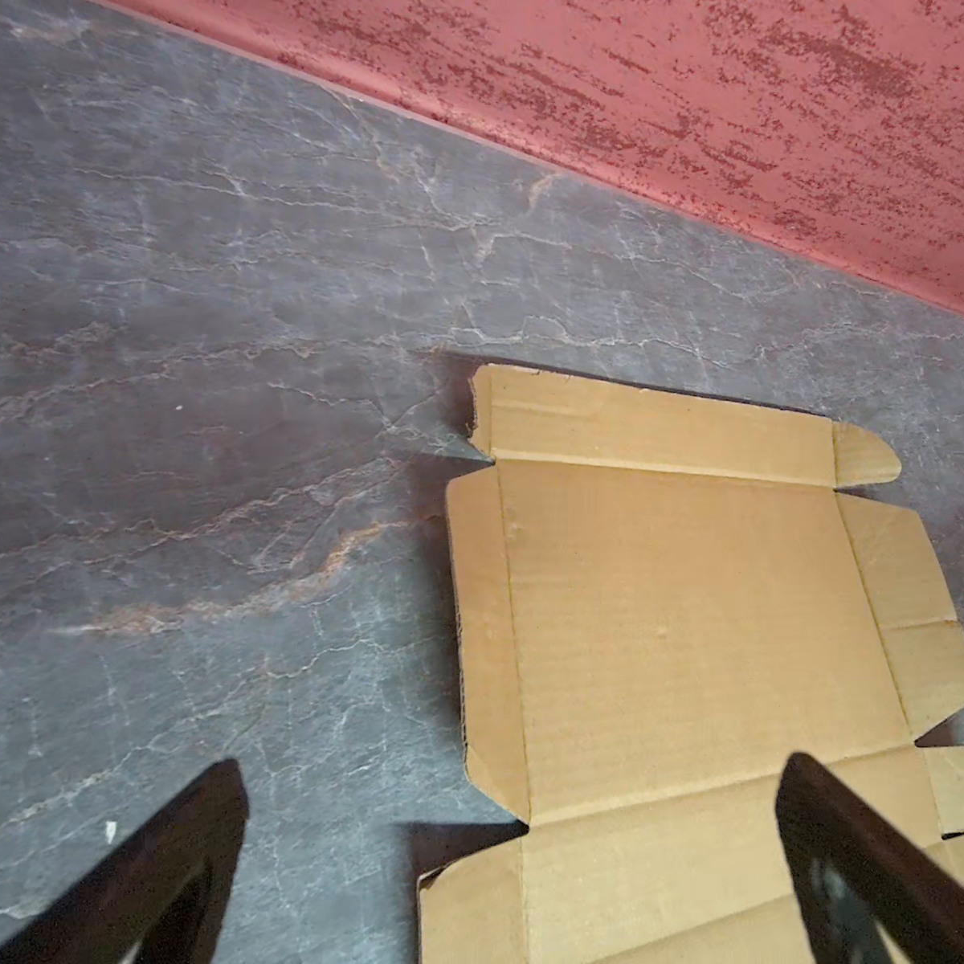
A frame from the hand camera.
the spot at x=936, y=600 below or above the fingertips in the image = Above.
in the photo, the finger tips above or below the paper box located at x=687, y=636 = Below.
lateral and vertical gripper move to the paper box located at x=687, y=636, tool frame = 10.1 centimetres to the right, then 12.1 centimetres down.
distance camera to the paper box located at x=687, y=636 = 30.1 centimetres.
